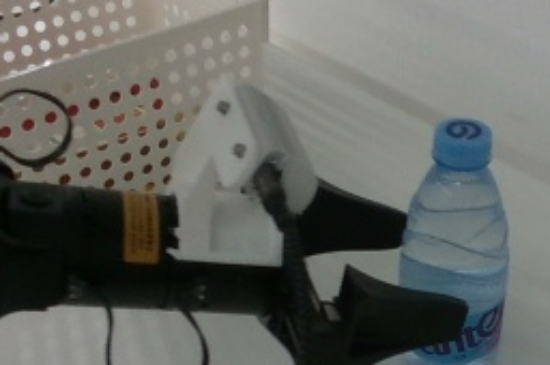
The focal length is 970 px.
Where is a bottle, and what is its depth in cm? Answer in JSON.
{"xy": [454, 256], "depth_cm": 53.9}
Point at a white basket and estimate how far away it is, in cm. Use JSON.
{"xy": [95, 52], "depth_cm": 62.9}
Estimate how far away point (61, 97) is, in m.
0.63
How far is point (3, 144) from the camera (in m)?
0.62
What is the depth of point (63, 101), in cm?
63.1
